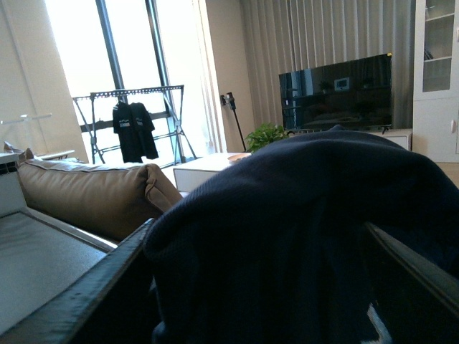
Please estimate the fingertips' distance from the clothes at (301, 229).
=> 1.7 cm
